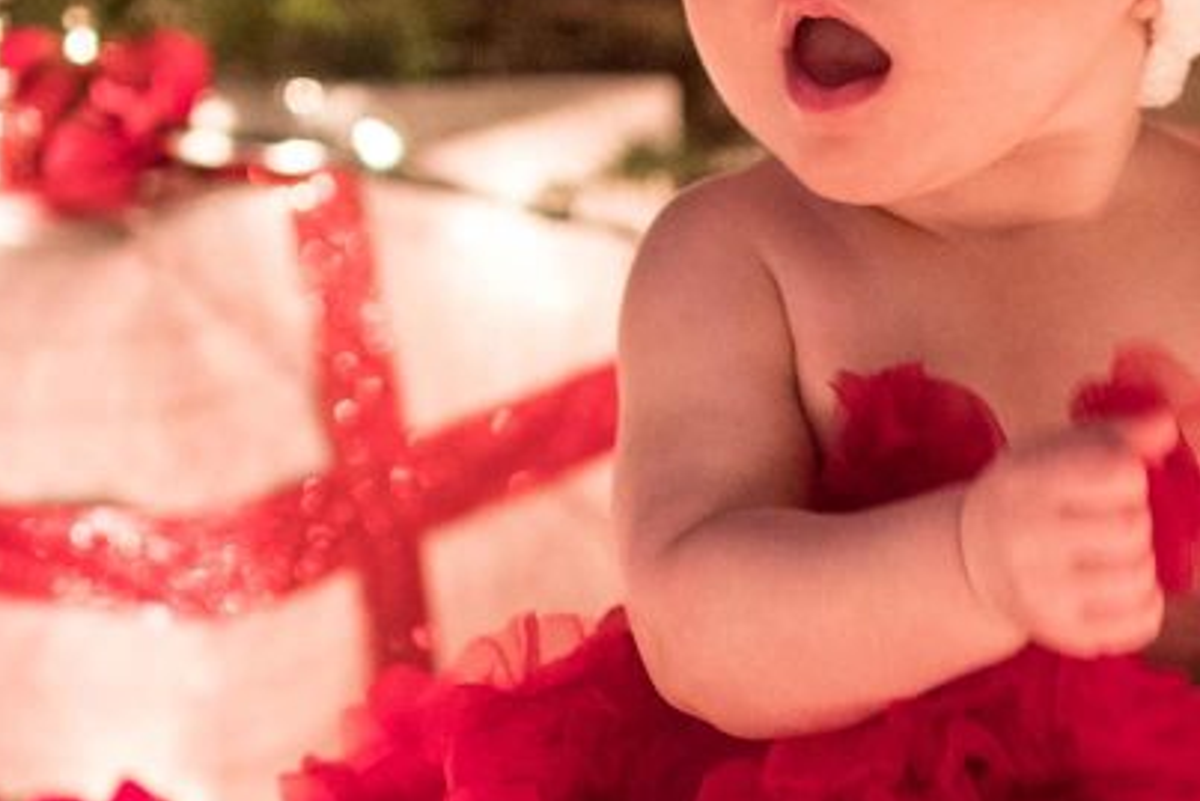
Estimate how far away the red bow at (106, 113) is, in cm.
151.0
